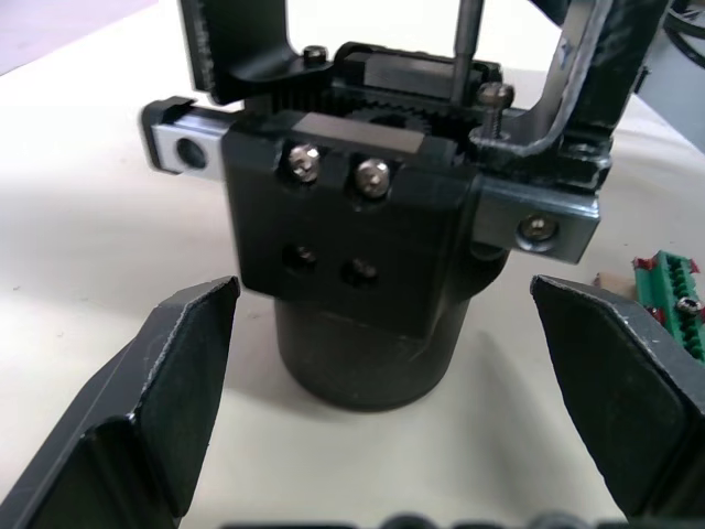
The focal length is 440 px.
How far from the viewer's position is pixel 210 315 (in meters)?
0.084

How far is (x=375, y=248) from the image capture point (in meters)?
0.063

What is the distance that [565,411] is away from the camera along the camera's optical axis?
102 millimetres

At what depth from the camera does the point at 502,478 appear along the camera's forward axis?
0.294ft

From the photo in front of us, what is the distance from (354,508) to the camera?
8.3 cm

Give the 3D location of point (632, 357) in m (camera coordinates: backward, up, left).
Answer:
(-0.065, -0.016, -0.044)

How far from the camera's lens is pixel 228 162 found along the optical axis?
63 mm

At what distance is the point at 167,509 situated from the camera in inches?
2.59

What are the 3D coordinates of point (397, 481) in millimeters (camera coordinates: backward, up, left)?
(-88, -46, -10)

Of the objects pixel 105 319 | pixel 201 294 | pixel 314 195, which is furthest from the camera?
pixel 105 319

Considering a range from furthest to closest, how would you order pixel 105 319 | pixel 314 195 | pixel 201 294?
1. pixel 105 319
2. pixel 201 294
3. pixel 314 195

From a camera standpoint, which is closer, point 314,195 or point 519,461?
point 314,195

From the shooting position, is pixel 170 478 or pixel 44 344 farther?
pixel 44 344

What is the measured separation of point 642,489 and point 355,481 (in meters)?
0.050

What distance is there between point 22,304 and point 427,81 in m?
0.120

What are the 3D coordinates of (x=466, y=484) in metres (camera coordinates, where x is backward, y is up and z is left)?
(-0.088, -0.047, -0.024)

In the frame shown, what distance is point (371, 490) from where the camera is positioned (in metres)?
0.086

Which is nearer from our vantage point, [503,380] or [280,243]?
[280,243]

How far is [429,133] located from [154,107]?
0.048 metres

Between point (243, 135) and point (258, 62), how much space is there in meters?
0.024

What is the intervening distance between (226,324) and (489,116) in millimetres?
66

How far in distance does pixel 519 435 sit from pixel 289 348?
5.6 centimetres

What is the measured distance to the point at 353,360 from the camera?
0.089 meters
